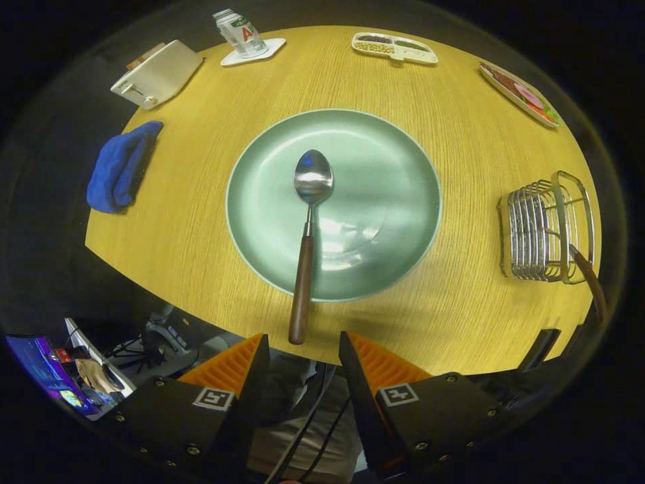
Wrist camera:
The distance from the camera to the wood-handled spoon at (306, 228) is 198 millimetres.
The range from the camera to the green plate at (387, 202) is 202 millimetres.
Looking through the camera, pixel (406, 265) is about 183 millimetres away.
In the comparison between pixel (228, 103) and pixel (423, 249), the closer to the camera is pixel (423, 249).
